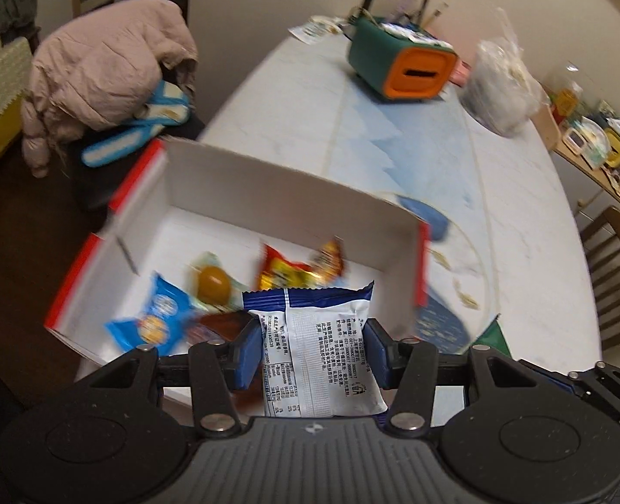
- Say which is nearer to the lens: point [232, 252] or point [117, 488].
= point [117, 488]
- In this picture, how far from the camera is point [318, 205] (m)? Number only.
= 0.324
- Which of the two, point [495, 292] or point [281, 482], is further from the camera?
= point [495, 292]
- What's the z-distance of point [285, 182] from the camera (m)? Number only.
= 0.309
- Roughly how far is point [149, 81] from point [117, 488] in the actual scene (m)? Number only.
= 0.905
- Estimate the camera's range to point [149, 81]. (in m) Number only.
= 0.692
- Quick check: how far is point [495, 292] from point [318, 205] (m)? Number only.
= 0.300
